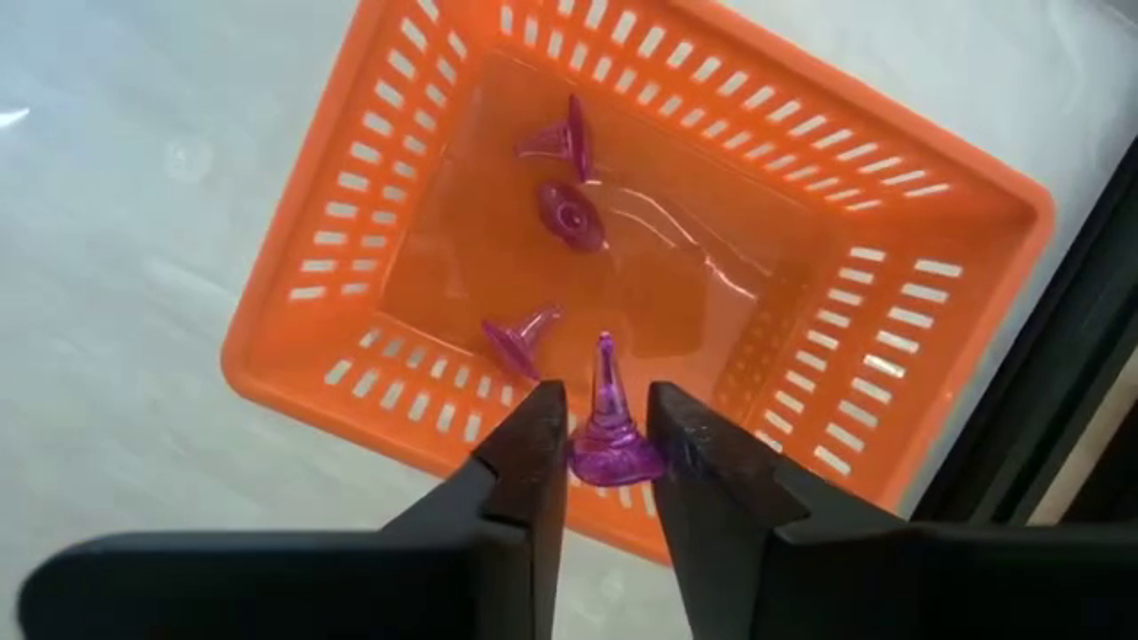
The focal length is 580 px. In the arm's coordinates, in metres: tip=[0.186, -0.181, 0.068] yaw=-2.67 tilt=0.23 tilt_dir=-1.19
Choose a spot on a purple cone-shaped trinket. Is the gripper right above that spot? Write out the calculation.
Purple cone-shaped trinket: at (612, 443)
Where the gripper would land: (621, 414)
Error right in the image ~ -0.003 m
Error up in the image ~ -0.001 m
Image right, in the arm's axes = (cos(yaw), sin(yaw)) = (cos(-2.67), sin(-2.67)) = (-0.891, -0.454)
Image up, in the arm's axes = (-sin(yaw), cos(yaw)) = (0.454, -0.891)
Move = error right * image right + error up * image up = -0.003 * (-0.891, -0.454) + (-0.001) * (0.454, -0.891) = (0.002, 0.002) m
Goal = tip + move = (0.186, -0.181) + (0.002, 0.002) = (0.188, -0.179) m
Length of the move = sqrt(0.002**2 + 0.002**2) = 0.003 m
Lined up (within 0.02 m)? 0.003 < 0.02, so yes
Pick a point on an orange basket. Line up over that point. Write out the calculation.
Orange basket: at (320, 267)
Where the gripper would land: (621, 414)
Error right in the image ~ -0.066 m
Error up in the image ~ 0.027 m
Image right, in the arm's axes = (cos(yaw), sin(yaw)) = (cos(-2.67), sin(-2.67)) = (-0.891, -0.454)
Image up, in the arm's axes = (-sin(yaw), cos(yaw)) = (0.454, -0.891)
Move = error right * image right + error up * image up = -0.066 * (-0.891, -0.454) + 0.027 * (0.454, -0.891) = (0.071, 0.006) m
Goal = tip + move = (0.186, -0.181) + (0.071, 0.006) = (0.257, -0.175) m
Length of the move = sqrt(0.071**2 + 0.006**2) = 0.071 m
Lined up to begin with (within 0.02 m)? 0.071 >= 0.02, so no
